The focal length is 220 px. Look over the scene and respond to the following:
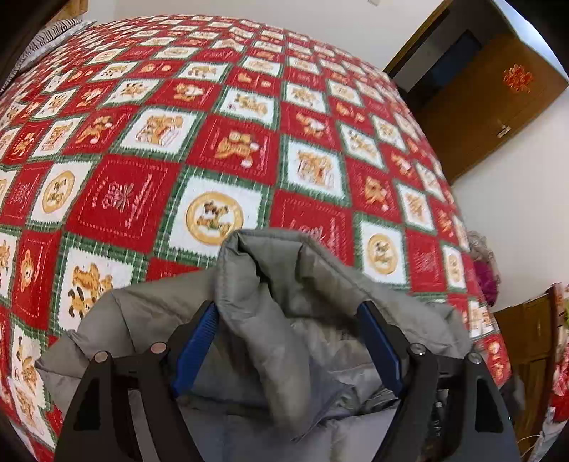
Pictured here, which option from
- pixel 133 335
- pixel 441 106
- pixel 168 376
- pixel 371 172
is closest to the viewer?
pixel 168 376

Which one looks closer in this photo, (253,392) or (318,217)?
(253,392)

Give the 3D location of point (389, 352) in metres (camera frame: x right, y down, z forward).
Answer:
(0.043, 0.049, 0.074)

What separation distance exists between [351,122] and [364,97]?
0.585 ft

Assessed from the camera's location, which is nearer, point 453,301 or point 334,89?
point 453,301

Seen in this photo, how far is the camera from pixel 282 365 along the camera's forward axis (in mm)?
123

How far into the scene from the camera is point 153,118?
8.87 inches

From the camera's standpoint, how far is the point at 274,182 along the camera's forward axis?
246 mm

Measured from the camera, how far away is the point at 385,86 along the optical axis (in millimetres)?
631

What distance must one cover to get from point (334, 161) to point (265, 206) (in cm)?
13.7

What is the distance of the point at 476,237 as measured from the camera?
119.7 cm

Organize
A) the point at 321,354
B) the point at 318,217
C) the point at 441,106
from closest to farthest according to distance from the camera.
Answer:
the point at 321,354 → the point at 318,217 → the point at 441,106

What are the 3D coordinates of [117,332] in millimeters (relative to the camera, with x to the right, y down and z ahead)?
(-118, 69, 112)

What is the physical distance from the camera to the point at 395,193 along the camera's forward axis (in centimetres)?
33.0

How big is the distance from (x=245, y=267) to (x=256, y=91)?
0.310m

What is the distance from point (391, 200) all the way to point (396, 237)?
6.4 centimetres

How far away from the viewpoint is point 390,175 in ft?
1.138

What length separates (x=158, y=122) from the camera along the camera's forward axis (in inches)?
8.86

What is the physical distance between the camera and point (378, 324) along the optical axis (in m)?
0.092

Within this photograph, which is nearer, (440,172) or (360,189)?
(360,189)

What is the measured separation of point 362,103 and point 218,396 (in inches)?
22.83

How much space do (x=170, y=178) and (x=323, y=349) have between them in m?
0.219

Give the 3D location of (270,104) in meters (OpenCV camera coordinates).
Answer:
(-0.023, -0.201, 0.313)
